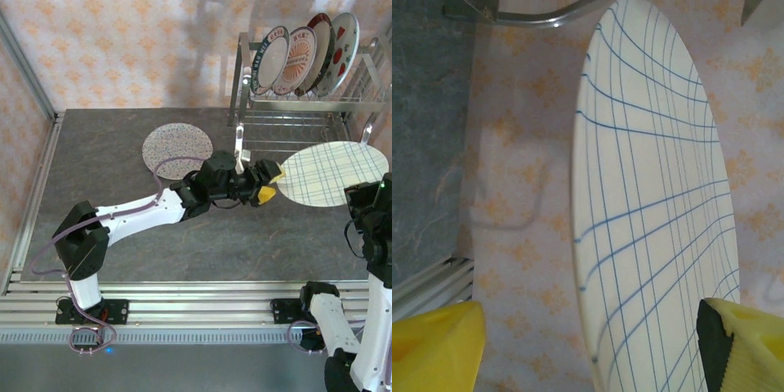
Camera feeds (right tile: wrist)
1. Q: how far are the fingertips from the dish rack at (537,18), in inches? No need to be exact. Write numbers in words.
fourteen inches
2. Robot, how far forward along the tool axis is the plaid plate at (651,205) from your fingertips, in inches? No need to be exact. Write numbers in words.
three inches
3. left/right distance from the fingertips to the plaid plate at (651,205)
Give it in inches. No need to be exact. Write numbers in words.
right: one inch
